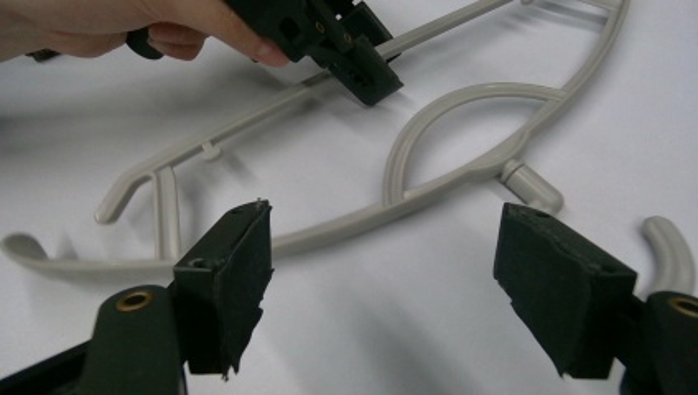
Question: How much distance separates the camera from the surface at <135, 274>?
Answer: 17 cm

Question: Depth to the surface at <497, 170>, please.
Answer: 18 cm

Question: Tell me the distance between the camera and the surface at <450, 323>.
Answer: 14 cm

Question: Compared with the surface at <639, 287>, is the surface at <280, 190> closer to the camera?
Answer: no

